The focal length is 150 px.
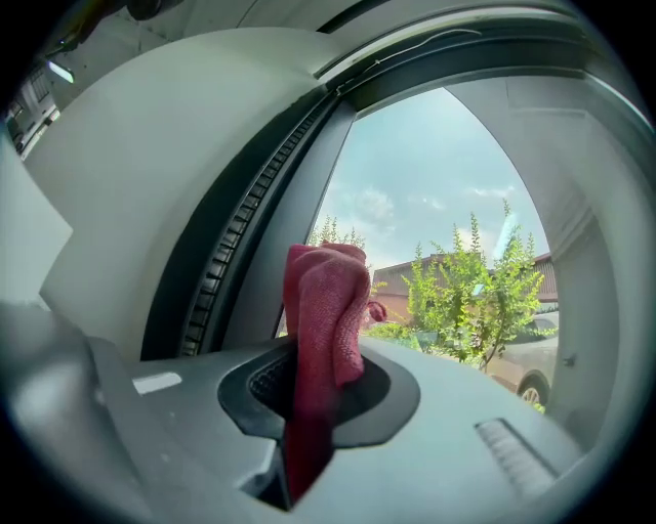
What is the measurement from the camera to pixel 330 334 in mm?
80

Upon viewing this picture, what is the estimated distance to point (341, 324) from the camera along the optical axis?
3.10 inches

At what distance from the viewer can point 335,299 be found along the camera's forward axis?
83mm

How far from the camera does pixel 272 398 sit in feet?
0.206
